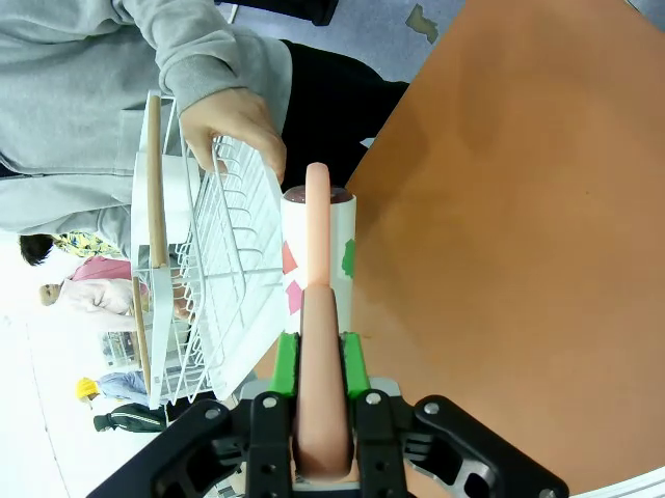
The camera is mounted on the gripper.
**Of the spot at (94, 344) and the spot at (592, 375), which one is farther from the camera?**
spot at (94, 344)

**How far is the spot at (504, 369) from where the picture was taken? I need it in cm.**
43.5

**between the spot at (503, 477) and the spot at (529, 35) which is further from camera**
spot at (529, 35)

